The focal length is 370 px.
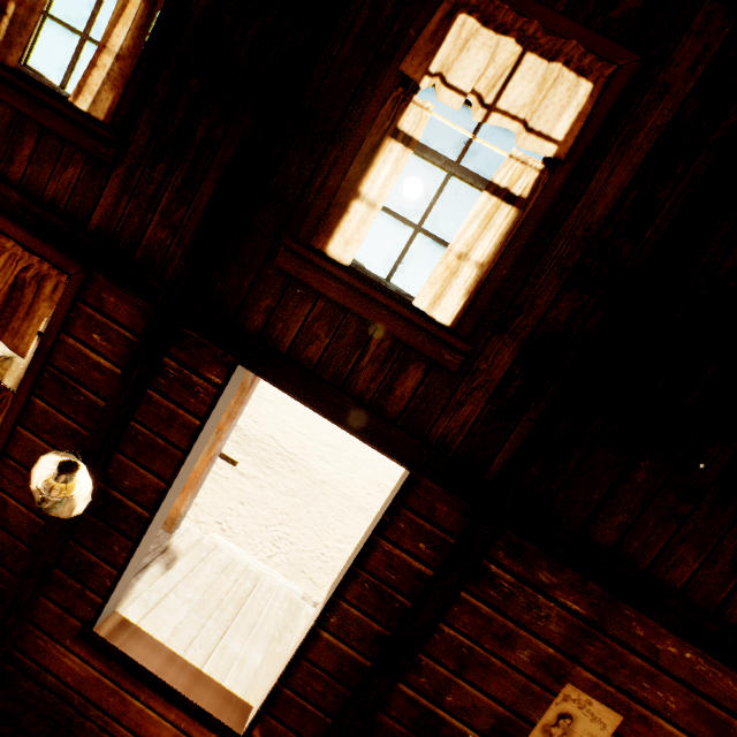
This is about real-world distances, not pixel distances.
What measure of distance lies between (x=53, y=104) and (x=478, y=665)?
443cm

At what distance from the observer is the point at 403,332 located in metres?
2.20

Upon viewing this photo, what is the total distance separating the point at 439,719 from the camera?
93.0 inches

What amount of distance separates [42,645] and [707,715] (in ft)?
14.4

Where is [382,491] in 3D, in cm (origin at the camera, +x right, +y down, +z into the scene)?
(42, 355, 1067)

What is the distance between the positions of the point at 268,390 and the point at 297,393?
11406mm

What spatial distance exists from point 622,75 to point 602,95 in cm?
13

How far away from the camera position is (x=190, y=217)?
233cm

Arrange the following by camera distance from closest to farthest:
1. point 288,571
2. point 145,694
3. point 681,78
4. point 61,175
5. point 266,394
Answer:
point 681,78, point 61,175, point 145,694, point 288,571, point 266,394

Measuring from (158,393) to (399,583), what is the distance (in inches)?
78.3

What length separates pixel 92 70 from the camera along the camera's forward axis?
2.27m

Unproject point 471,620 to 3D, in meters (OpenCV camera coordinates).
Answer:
(0.64, 1.57, 2.29)

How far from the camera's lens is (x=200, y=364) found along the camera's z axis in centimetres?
239

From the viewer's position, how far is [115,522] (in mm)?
2545

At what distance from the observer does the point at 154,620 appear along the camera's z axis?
12.0 ft

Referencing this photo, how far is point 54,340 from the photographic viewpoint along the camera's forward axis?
8.13 feet

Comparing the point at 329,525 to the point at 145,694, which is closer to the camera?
the point at 145,694

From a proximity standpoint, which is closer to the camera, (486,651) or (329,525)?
(486,651)

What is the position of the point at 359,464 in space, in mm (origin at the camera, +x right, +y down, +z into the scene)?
(-271, 3015, 11555)

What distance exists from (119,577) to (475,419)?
2666 mm

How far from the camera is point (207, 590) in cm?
428

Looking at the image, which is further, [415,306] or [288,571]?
[288,571]

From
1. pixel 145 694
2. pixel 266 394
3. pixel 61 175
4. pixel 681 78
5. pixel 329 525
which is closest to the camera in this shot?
pixel 681 78
